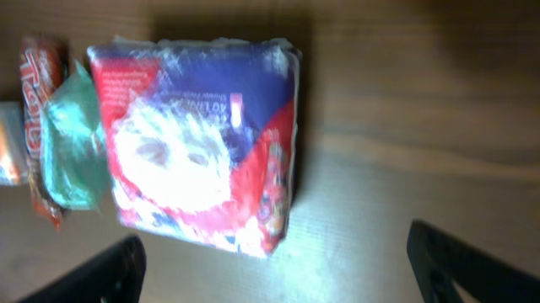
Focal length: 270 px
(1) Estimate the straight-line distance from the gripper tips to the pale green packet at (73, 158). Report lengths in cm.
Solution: 20.0
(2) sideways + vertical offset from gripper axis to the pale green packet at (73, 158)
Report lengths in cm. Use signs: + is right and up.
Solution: [-15.6, -2.5]
